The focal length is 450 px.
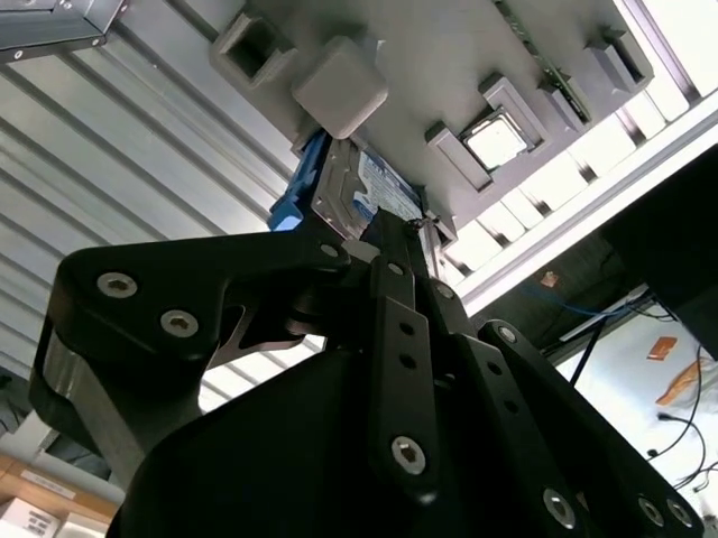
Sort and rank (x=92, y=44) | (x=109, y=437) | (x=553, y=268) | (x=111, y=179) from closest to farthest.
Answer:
(x=109, y=437) → (x=92, y=44) → (x=111, y=179) → (x=553, y=268)

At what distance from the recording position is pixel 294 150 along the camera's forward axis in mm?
283

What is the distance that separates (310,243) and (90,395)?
0.187ft

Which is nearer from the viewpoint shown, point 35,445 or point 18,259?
point 18,259

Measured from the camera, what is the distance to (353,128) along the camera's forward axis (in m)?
0.18

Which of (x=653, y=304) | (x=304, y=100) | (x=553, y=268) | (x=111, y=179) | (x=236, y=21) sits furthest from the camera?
(x=553, y=268)

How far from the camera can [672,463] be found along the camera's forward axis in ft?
5.19

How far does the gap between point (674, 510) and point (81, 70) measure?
14.99 inches

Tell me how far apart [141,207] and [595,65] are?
34.6 centimetres

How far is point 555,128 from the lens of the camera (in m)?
0.30

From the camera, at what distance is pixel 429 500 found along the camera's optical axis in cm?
6.0

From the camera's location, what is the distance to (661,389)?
1.39 m

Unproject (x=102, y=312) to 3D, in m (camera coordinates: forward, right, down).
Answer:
(0.069, -0.040, 0.007)

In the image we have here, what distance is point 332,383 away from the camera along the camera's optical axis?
0.262 ft

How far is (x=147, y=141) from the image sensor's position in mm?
329

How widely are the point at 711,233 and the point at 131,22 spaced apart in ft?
3.84

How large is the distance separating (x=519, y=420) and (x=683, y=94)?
32.6 cm

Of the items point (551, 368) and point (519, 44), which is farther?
point (519, 44)

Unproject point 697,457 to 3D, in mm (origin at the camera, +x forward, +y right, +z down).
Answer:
(1560, 1206, 681)

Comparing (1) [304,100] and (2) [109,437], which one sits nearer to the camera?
(2) [109,437]

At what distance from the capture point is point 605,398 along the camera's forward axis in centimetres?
141.7

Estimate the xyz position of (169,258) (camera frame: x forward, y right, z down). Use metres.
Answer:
(0.086, -0.037, -0.002)

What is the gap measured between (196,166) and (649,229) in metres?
1.18
